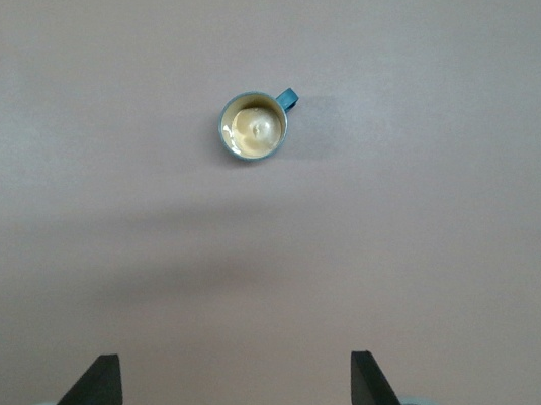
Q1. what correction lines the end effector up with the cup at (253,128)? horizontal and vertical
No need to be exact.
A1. Right 0 cm / up 14 cm

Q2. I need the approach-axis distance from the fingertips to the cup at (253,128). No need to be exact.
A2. 42 cm

